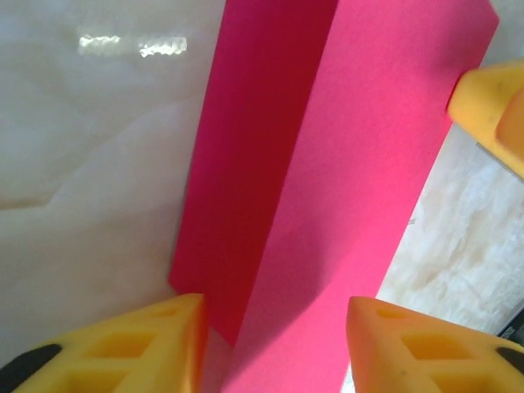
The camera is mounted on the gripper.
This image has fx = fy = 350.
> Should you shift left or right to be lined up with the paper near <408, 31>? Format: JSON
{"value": "right"}
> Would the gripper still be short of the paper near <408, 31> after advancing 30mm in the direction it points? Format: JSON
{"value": false}
